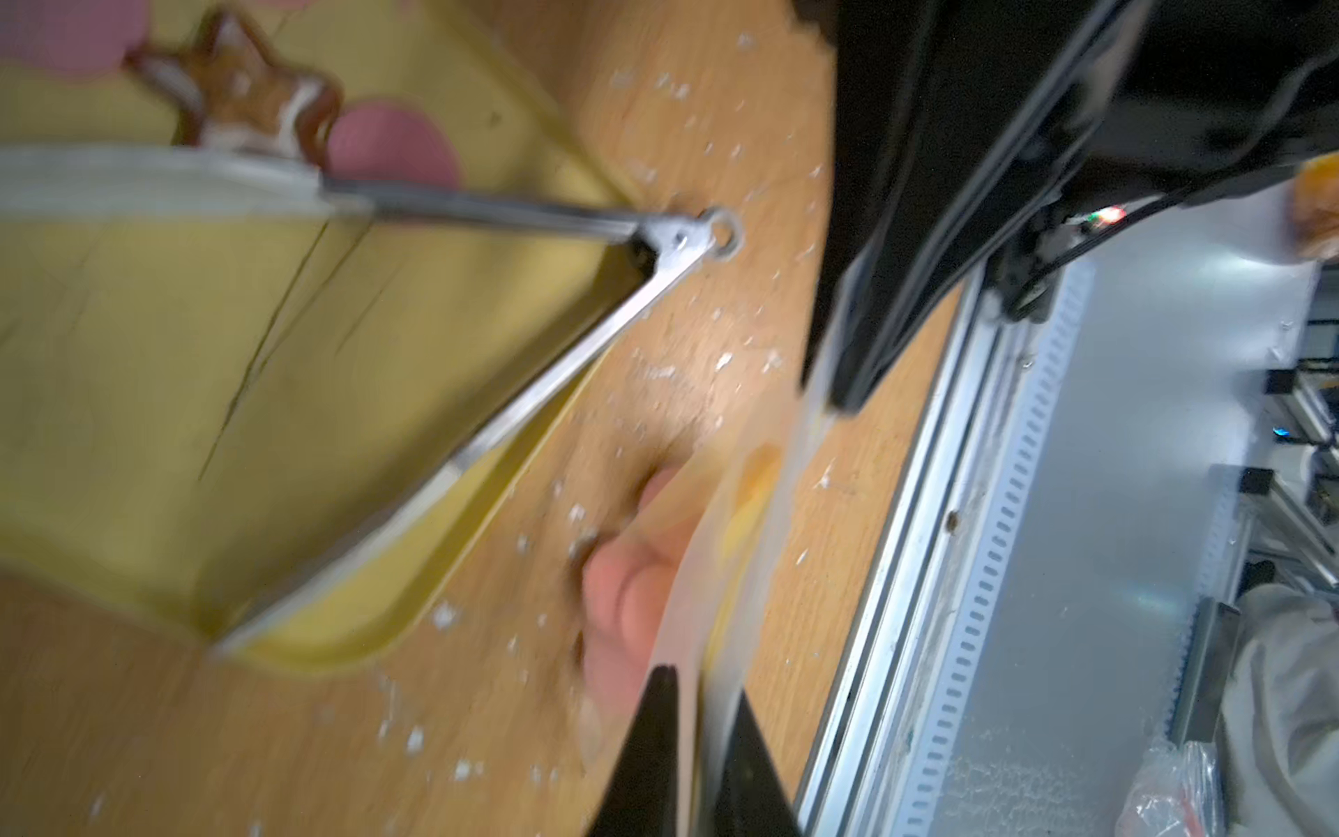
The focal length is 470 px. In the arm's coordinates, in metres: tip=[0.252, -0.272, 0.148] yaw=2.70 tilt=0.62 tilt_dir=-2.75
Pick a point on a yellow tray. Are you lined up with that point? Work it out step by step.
Yellow tray: at (181, 376)
Spot straight below the gripper: (555, 532)
Error right in the image ≈ -0.124 m
Error up in the image ≈ 0.064 m
Image right, in the arm's axes = (cos(yaw), sin(yaw)) = (cos(2.70), sin(2.70)) = (-0.904, 0.427)
Image up, in the arm's axes = (-sin(yaw), cos(yaw)) = (-0.427, -0.904)
Move = error right × image right + error up × image up = -0.124 × (-0.904, 0.427) + 0.064 × (-0.427, -0.904) = (0.085, -0.111) m
Target = tip + move = (0.252, -0.272) + (0.085, -0.111) = (0.337, -0.383) m
Distance to move = √(0.085² + (-0.111)²) = 0.140 m
Lined up (within 0.02 m)? 0.140 ≥ 0.02, so no
